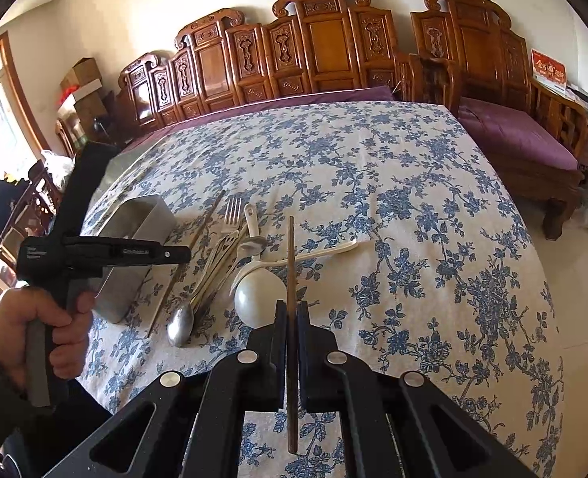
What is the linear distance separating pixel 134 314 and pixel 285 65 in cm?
134.7

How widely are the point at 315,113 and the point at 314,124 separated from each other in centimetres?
8.3

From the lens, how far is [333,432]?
14.5 centimetres

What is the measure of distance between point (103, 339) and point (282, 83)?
1373 mm

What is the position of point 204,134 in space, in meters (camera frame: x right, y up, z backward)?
(-0.269, 0.318, -0.667)

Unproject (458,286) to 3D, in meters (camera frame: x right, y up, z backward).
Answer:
(0.164, -0.045, -0.204)

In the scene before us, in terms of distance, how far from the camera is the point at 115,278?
0.252 meters

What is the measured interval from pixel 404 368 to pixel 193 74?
5.756ft

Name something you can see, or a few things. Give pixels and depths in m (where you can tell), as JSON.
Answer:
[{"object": "purple cushioned bench", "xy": [513, 138]}, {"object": "blue floral cloth", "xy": [393, 202], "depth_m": 0.301}]

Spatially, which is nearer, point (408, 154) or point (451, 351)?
point (451, 351)

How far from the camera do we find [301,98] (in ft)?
3.579

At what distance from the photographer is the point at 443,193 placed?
0.295 m

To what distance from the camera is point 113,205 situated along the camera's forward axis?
51.2 cm

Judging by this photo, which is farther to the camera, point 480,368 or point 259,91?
point 259,91

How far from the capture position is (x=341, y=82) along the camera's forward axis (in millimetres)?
1083

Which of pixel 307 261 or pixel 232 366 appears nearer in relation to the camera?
pixel 232 366

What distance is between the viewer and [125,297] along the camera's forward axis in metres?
0.266

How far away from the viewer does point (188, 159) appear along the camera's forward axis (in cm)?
55.8
